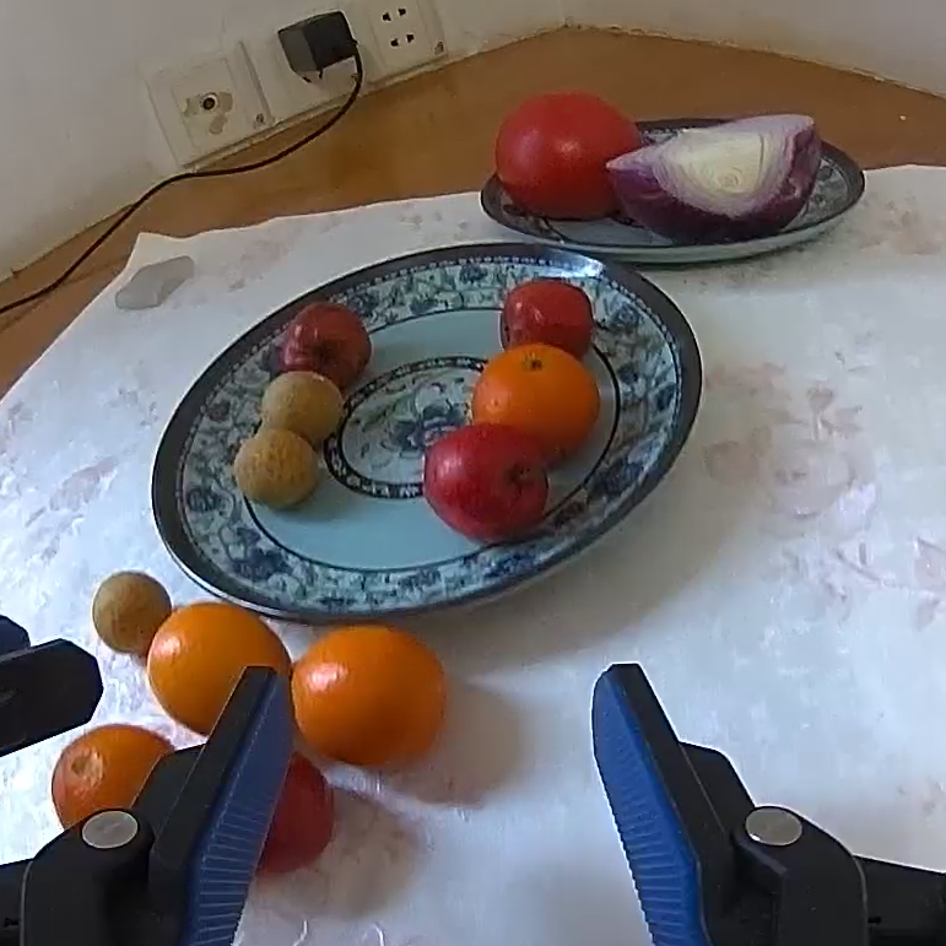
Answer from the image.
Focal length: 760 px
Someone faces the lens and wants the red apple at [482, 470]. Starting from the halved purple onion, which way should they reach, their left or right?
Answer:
Right.
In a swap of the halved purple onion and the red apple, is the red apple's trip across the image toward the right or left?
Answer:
Right.
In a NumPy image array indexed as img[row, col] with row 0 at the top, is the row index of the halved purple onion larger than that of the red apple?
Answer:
No.
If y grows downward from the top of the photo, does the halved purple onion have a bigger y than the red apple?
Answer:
No.
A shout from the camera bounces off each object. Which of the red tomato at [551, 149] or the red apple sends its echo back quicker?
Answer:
The red apple.
